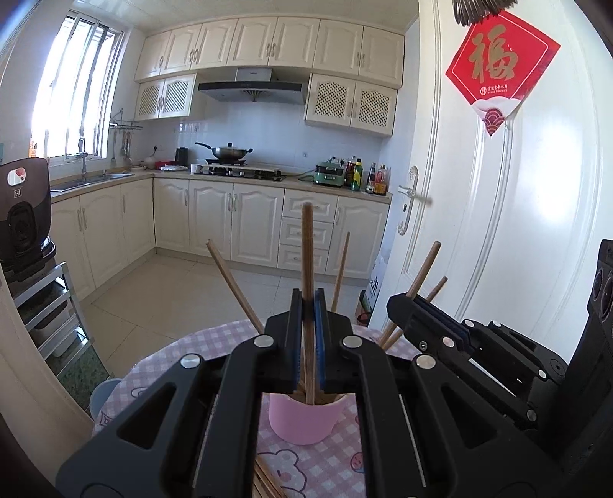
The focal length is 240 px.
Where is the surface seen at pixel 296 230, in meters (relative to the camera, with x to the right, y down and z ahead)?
(-0.094, -0.043, 1.822)

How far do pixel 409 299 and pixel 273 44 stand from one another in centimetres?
214.2

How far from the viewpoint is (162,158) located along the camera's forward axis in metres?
2.149

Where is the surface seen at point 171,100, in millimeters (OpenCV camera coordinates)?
(-1309, -1297, 1713)

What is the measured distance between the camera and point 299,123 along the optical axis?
2043 mm

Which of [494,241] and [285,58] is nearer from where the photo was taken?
[494,241]

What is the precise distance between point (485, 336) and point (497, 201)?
448 mm

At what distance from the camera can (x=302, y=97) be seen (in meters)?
1.735

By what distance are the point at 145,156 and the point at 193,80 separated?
1.022 meters

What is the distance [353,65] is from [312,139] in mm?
807

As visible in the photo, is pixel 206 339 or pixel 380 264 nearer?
pixel 206 339

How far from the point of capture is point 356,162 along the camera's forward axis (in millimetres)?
2002

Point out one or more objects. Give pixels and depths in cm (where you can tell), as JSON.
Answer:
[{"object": "cup", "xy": [303, 421], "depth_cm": 16.9}, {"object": "checked desk", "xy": [330, 467]}]

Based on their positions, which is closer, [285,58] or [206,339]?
[206,339]

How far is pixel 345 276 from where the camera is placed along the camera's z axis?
193.9 cm

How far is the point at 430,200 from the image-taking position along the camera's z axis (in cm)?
67.3

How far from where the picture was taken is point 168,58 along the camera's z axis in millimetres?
1472

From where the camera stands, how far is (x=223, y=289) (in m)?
1.622
